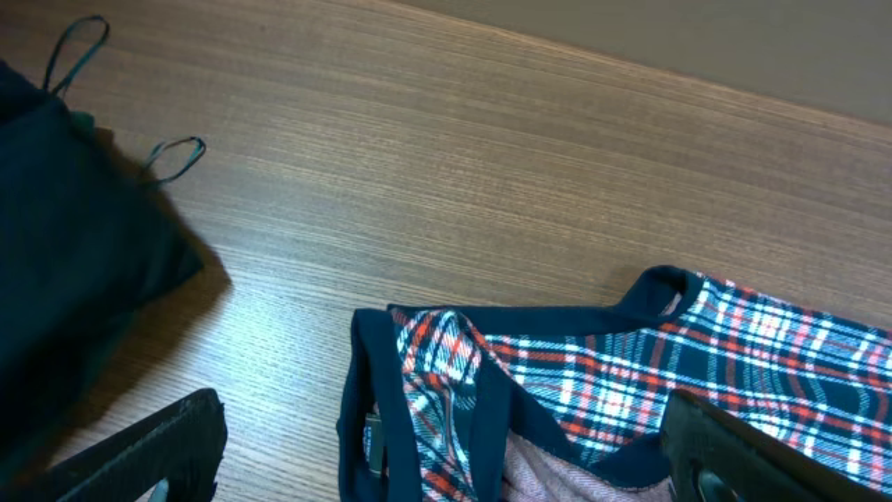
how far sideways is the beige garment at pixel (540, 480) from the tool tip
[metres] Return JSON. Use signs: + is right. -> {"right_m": 0.051}
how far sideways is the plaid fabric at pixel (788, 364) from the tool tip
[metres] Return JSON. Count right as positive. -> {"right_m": 0.217}
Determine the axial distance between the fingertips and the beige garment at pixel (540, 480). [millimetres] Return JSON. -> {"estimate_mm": 94}
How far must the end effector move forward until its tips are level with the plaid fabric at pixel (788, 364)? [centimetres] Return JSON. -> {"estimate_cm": 15.4}
